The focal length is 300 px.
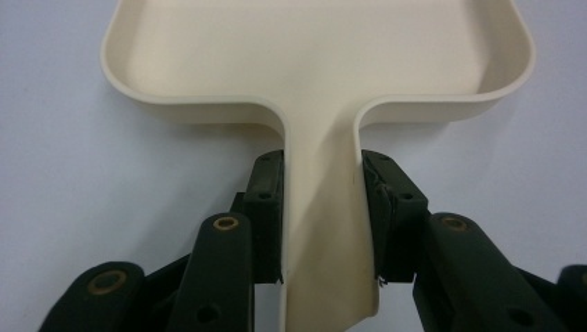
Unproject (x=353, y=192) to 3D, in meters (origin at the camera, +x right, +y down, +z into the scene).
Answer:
(0.019, 0.008, 0.096)

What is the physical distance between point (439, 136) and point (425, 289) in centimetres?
9.9

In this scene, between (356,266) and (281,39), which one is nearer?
(356,266)

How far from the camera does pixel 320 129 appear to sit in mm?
116

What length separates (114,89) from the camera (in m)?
0.148

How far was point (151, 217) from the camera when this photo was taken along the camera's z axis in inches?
5.32

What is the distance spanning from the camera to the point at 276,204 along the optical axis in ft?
0.235

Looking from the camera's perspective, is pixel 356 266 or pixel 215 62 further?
pixel 215 62

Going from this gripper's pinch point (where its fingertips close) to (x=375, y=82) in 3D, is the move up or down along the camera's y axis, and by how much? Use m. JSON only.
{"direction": "up", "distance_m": 0.043}

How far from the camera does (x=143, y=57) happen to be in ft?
0.427

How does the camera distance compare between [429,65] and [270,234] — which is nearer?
[270,234]

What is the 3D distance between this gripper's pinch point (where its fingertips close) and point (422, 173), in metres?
0.059

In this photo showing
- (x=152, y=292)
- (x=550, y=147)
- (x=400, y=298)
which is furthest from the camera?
(x=550, y=147)

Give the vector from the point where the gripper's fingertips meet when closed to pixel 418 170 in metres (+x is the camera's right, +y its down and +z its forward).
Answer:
(0.049, -0.005, 0.028)

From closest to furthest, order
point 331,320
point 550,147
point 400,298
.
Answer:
point 331,320
point 400,298
point 550,147

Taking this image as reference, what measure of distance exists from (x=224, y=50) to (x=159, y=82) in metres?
0.031

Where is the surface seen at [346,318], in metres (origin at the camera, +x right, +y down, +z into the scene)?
(0.015, 0.043, 0.084)

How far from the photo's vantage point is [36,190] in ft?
0.448

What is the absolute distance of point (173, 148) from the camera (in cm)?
14.3

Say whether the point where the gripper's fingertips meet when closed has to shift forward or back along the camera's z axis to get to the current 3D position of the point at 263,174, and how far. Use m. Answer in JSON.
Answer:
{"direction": "back", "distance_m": 0.030}

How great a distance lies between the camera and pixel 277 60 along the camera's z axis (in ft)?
0.432

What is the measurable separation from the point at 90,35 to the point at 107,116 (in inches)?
1.86

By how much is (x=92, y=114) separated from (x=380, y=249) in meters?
0.146

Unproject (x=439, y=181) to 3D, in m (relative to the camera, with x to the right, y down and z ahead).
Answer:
(0.068, 0.007, 0.141)

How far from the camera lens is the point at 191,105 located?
0.318 ft

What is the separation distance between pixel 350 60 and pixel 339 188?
0.064 m

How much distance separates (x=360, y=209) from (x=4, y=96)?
0.178 meters
